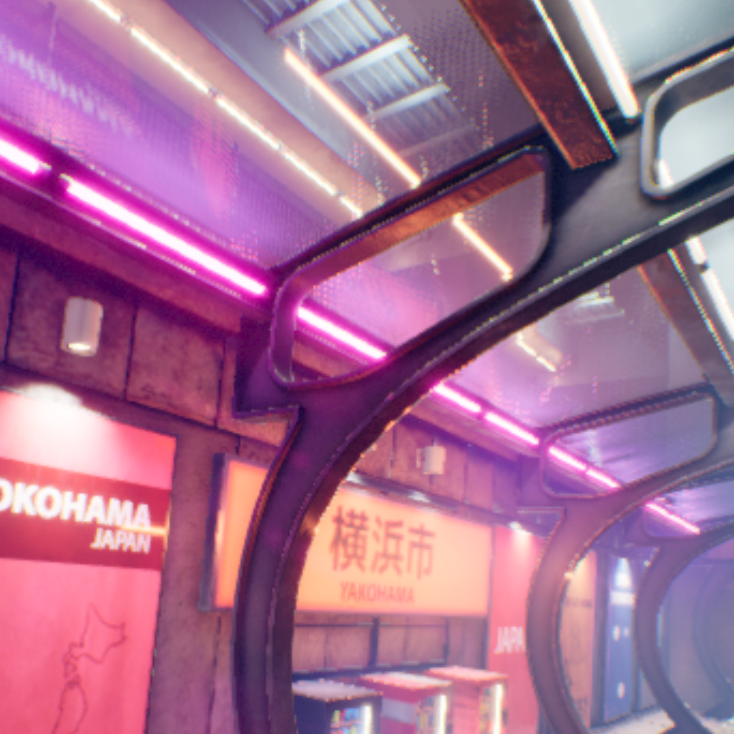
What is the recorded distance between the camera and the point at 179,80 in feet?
53.1

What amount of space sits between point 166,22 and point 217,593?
12.3 meters

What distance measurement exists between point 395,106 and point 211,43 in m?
5.30

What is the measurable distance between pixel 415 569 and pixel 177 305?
17.8ft

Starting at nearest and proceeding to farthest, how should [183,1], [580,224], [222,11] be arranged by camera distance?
[580,224], [183,1], [222,11]

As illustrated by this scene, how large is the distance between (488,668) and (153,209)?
10048mm

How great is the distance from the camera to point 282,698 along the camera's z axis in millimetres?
5547

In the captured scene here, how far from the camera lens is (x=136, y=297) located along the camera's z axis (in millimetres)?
6696

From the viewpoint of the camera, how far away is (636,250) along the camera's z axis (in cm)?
506

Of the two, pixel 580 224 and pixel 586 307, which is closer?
pixel 580 224

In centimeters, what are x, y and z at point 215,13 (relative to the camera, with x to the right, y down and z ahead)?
(-322, -704, 1539)

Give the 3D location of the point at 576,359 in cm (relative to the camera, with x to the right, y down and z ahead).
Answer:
(936, 0, 3330)

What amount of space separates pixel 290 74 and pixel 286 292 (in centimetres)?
1213

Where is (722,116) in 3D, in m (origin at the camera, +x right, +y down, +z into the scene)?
(8.18, -5.58, 18.62)

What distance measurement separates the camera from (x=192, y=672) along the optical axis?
659 cm

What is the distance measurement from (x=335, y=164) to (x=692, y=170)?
857cm

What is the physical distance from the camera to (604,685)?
17.6m

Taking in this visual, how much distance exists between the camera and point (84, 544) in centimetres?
565

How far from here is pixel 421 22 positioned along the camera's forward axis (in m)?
14.6

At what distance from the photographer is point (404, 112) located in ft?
63.8

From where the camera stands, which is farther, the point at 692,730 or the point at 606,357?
the point at 606,357

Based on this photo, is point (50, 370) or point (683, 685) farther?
point (683, 685)

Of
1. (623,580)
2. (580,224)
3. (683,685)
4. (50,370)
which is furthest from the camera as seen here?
(683,685)
